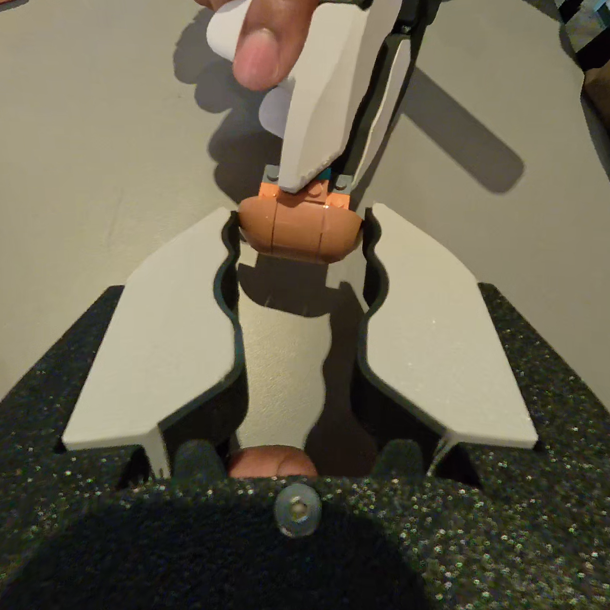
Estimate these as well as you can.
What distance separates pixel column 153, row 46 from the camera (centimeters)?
~19.8 centimeters

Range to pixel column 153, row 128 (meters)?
~0.184 meters

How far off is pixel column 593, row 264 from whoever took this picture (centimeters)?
~21.6 centimeters

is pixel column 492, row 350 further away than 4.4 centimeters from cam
yes

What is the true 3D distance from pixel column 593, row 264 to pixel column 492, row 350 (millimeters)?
~186 millimeters

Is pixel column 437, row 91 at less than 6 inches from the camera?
no

